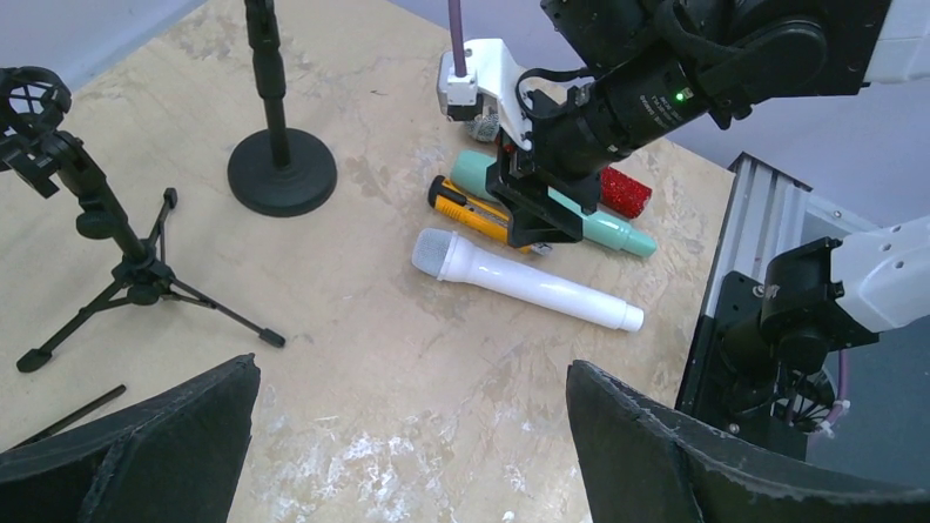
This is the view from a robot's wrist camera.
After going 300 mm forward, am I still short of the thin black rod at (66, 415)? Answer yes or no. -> No.
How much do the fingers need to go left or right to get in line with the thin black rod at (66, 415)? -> 0.283 m left to line up with the thin black rod at (66, 415).
